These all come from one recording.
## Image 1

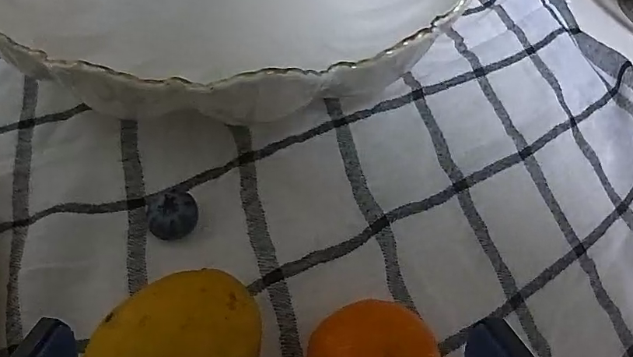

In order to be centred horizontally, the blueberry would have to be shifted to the right.
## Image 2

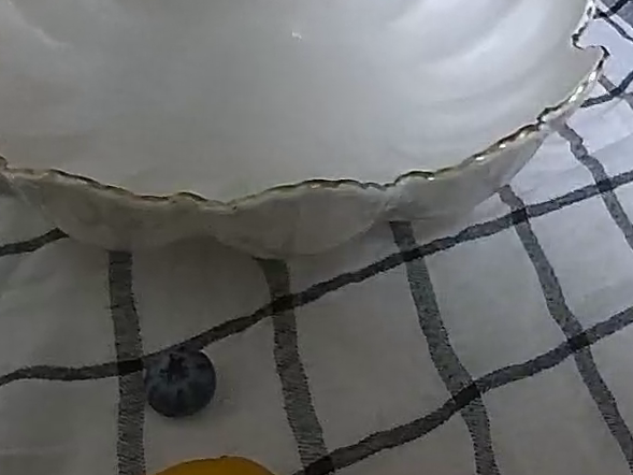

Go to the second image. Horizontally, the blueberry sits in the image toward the left.
